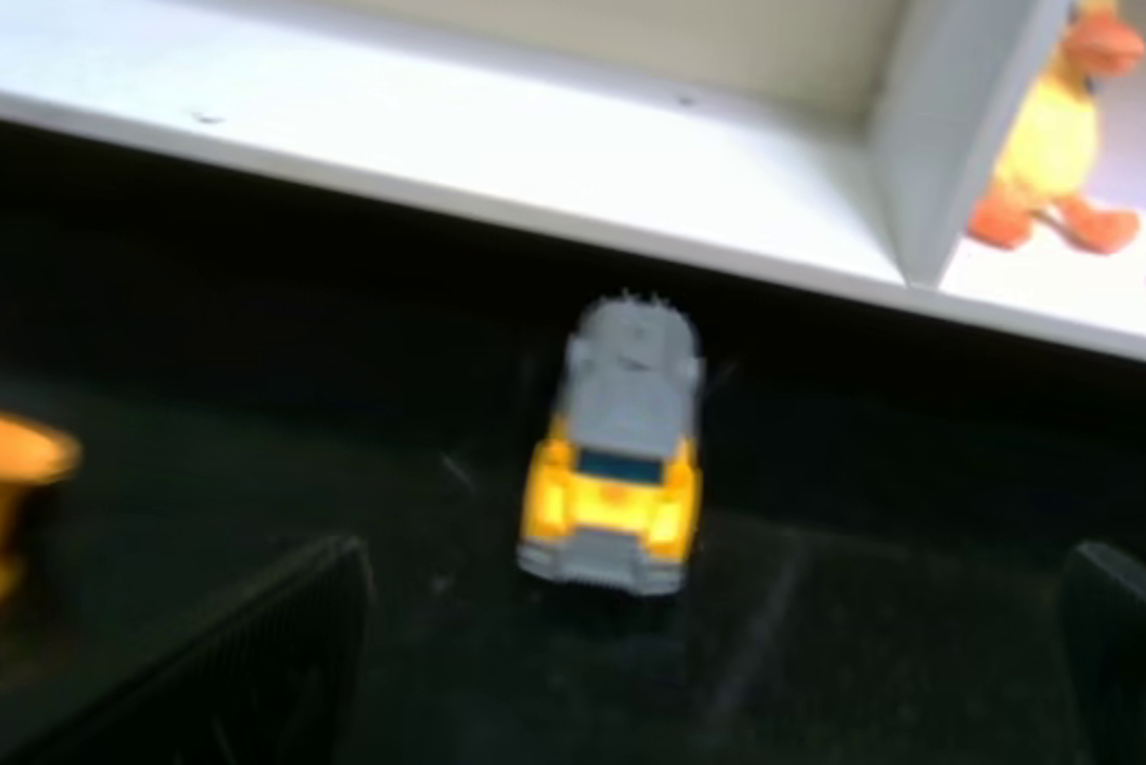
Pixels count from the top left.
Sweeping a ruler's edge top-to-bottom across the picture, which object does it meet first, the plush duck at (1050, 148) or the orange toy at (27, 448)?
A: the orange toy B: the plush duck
B: the plush duck

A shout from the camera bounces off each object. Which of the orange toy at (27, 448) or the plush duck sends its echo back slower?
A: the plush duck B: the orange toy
A: the plush duck

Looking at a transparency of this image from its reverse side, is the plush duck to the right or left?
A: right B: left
B: left

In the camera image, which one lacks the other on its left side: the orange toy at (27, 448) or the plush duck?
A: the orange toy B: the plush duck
A: the orange toy

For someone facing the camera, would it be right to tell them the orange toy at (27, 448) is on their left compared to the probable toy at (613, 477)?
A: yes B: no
B: no

